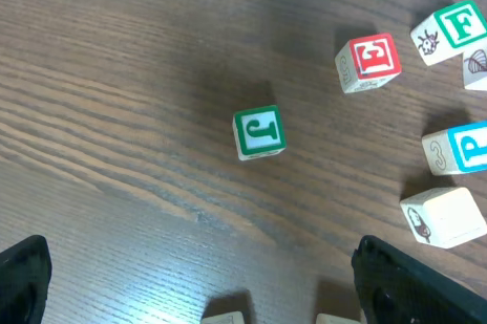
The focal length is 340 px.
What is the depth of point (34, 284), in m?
0.089
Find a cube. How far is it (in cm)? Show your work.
Location: (463, 149)
Edges: (458, 127), (468, 172)
Size in the image = sqrt((468 - 458)**2 + (172 - 127)**2) = 46 px
Actual size ~ 2.9 cm
Depth = focal length * actual size / size in the image = 340 * 2.9 / 46 = 21.4 cm
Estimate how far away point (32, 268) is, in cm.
8.8
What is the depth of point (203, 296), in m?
0.240
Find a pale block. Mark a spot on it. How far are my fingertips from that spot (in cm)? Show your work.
Where the fingertips would meet: pixel (195, 256), depth ~ 9.5 cm
Pale block: pixel (442, 213), depth ~ 21.1 cm
Forward = object depth - fingertip depth = 21.1 - 9.5 = 11.6 cm
Right of the fingertips ~ 15.4 cm
Down from the fingertips ~ 1.5 cm
Straight-line distance = sqrt(forward**2 + right**2 + down**2) = sqrt(11.6**2 + 15.4**2 + 1.5**2) = 19.3 cm
